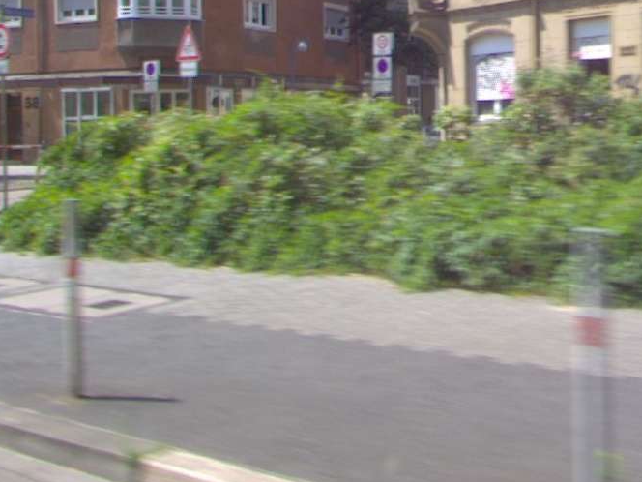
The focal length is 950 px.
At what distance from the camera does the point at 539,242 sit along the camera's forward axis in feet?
24.9

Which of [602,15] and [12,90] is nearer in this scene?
[602,15]

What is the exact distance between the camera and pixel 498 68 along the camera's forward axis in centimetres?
2212

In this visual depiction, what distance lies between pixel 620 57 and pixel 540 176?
10499 millimetres

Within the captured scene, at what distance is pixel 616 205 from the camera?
8288 mm

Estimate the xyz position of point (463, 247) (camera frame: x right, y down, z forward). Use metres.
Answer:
(1.24, 0.07, 8.25)

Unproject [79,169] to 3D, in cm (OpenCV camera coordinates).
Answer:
(-306, -93, 1339)

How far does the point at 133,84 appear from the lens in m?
38.5

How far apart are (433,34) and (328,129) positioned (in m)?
12.8

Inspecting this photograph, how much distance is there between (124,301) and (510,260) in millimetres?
3175

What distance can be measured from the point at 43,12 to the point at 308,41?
442 inches

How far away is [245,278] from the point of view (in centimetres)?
925

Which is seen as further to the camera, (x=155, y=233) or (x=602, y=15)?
(x=602, y=15)

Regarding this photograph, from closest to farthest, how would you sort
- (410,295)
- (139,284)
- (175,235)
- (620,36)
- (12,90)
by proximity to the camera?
1. (410,295)
2. (139,284)
3. (175,235)
4. (620,36)
5. (12,90)

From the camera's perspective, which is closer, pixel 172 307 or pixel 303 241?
pixel 172 307

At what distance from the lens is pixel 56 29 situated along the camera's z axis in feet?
132

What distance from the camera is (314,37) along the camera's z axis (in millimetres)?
45382

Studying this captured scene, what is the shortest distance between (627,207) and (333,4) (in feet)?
131

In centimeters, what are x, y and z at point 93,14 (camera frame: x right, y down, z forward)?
(-876, -864, 3947)

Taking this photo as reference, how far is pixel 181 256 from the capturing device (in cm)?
1020

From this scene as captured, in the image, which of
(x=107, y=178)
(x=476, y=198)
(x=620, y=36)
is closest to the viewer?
(x=476, y=198)

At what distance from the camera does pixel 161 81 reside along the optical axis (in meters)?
36.9

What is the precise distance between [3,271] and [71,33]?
103 feet
